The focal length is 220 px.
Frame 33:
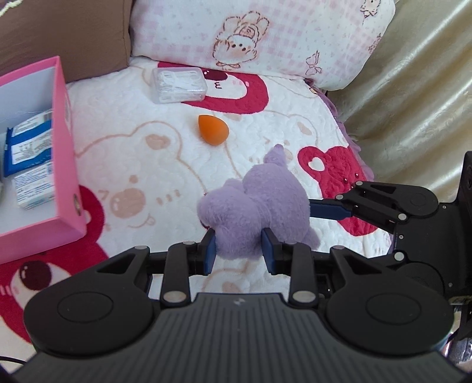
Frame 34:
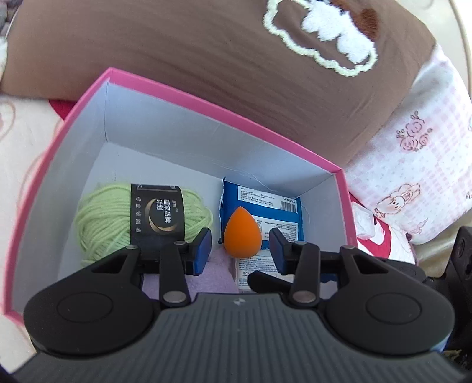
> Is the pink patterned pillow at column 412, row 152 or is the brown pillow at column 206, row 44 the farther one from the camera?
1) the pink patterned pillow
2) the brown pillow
1) the pink patterned pillow
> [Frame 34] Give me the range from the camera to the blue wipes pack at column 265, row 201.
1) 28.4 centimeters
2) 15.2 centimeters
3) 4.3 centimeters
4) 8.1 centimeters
1) 28.4 centimeters
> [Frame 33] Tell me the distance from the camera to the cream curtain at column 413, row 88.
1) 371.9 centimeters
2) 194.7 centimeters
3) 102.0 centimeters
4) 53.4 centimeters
4) 53.4 centimeters
